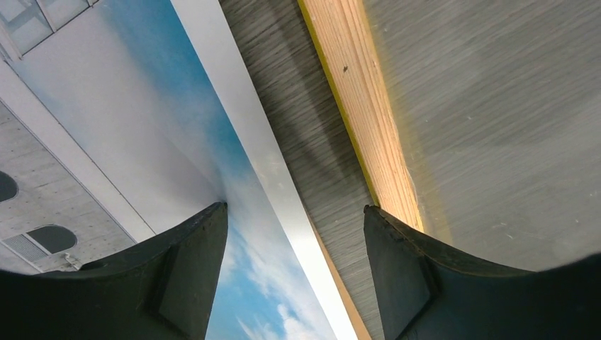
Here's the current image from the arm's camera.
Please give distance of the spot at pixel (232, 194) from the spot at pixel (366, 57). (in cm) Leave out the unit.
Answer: 8.6
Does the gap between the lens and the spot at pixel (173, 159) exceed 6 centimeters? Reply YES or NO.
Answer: YES
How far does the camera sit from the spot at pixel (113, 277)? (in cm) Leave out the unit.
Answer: 5.8
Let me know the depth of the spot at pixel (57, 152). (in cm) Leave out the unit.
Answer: 12.5
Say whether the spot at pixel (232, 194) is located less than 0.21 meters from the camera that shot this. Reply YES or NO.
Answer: YES
